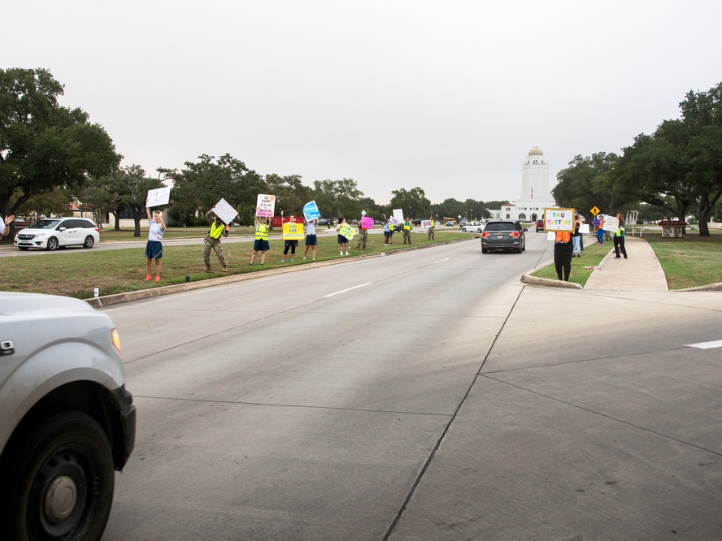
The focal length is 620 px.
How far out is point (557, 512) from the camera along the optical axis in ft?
12.1

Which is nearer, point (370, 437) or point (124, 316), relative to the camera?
point (370, 437)

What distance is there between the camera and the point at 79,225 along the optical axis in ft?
103

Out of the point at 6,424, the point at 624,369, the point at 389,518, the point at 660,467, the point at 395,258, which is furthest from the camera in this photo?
the point at 395,258

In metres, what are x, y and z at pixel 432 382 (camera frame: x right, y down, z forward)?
(0.75, 1.17, 6.52)

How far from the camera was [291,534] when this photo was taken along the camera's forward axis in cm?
340

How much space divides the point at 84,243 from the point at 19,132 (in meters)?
9.66

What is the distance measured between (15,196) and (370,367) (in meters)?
57.3

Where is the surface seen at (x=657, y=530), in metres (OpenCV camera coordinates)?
(1.66, 1.46, 3.50)

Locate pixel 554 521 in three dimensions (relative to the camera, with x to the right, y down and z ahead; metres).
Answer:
(1.11, 1.45, 3.60)

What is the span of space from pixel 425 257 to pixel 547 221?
1236cm

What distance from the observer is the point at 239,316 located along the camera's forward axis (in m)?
11.0

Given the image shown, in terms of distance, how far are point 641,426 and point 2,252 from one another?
29.0 metres

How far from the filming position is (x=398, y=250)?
33.7m

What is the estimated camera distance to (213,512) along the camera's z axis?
3.63 meters

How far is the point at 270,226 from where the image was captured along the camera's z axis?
79.6m

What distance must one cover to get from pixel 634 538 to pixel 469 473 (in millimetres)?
1104

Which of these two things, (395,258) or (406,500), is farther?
(395,258)

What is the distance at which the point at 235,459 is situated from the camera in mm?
4400

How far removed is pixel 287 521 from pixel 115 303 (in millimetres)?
10567

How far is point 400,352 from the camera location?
7.96 m

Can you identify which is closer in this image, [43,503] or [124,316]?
[43,503]

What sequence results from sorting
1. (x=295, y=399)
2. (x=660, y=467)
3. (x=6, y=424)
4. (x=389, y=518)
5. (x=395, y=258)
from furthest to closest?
(x=395, y=258)
(x=295, y=399)
(x=660, y=467)
(x=389, y=518)
(x=6, y=424)
